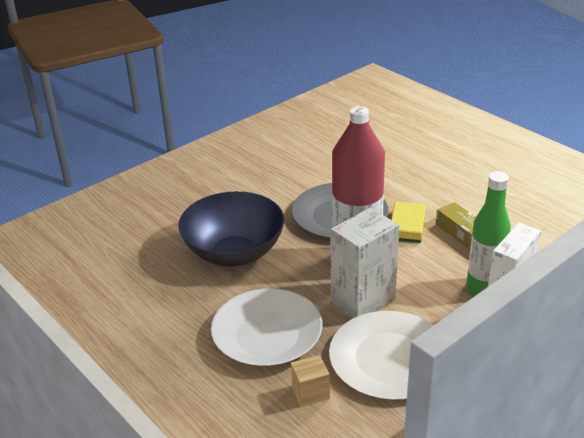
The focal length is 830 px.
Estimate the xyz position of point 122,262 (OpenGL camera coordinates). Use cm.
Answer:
(-31.3, -8.0, -153.5)

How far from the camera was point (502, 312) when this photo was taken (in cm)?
57.8

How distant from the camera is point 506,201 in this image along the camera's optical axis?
1654mm

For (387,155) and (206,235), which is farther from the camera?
(387,155)

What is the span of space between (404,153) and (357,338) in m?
0.594

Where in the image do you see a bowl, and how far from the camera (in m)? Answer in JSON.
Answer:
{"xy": [231, 227], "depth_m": 1.593}

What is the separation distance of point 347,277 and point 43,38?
5.956 feet

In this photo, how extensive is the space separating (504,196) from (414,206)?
0.306 metres

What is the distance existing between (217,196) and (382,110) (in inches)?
22.34

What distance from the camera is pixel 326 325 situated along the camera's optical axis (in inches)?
54.37

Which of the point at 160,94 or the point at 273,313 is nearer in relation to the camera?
the point at 273,313

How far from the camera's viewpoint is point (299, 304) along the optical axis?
1.400 meters

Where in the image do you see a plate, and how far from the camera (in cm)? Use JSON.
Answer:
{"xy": [377, 352], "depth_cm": 132.3}

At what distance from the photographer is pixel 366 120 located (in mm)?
1330

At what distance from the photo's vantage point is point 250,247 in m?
1.552

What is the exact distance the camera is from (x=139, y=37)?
8.985 ft

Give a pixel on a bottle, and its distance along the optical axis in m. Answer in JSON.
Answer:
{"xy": [488, 233], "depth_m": 1.343}

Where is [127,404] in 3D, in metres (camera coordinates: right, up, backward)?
(-0.182, -0.205, -0.922)

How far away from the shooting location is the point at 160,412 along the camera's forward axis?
4.073ft

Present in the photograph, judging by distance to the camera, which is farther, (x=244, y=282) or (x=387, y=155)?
(x=387, y=155)
